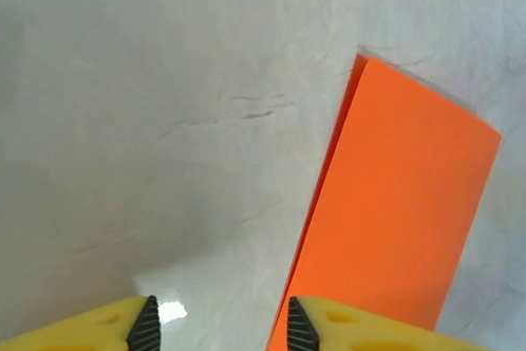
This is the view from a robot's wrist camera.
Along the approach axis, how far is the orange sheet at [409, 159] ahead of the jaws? About 6.5 cm, forward only.
